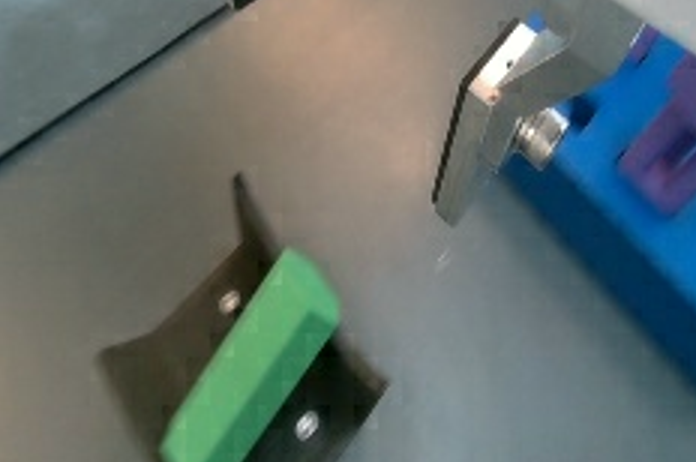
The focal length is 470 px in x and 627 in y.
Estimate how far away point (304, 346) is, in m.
0.228
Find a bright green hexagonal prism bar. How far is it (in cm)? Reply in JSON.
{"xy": [253, 373], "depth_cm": 22.7}
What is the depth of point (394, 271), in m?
0.332
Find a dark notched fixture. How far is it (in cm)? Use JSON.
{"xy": [169, 352], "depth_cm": 29.1}
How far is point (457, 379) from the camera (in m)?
0.306
